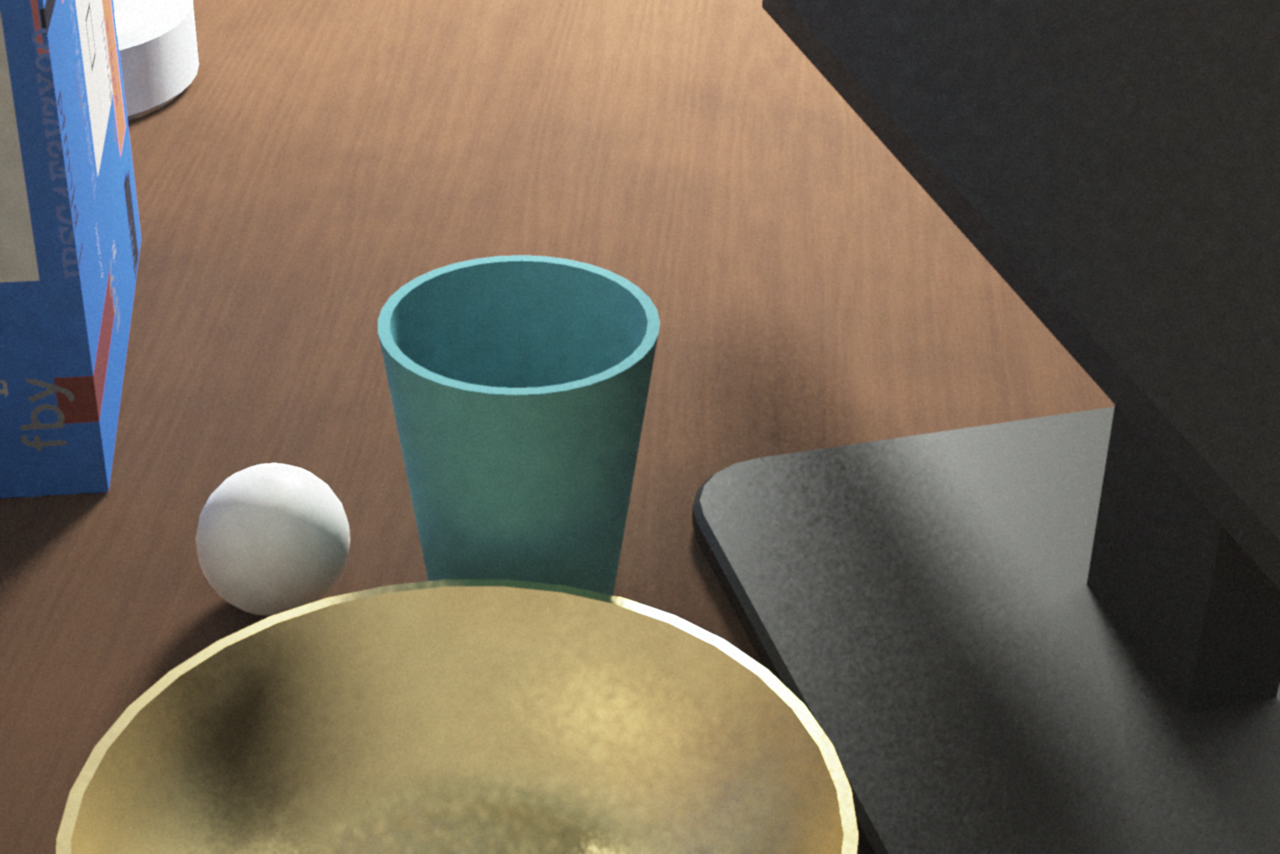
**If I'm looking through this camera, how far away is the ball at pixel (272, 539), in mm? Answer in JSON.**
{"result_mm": 556}

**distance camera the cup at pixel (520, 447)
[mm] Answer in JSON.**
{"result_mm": 528}

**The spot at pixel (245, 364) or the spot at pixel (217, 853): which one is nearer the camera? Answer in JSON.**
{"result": "spot at pixel (217, 853)"}

